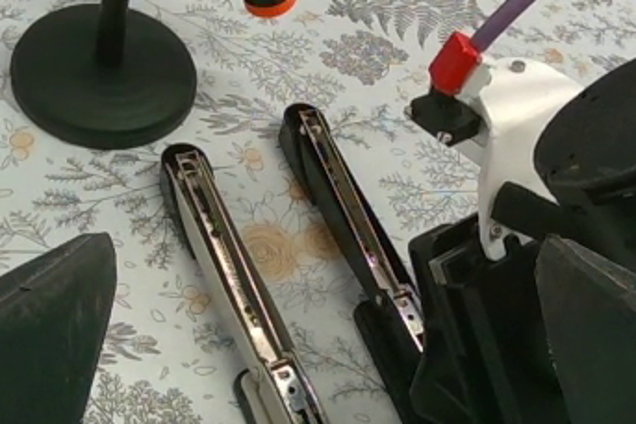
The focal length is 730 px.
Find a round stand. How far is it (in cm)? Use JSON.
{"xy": [99, 108], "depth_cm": 43.6}
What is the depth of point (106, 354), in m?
0.37
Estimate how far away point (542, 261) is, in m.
0.15
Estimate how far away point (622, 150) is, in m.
0.18
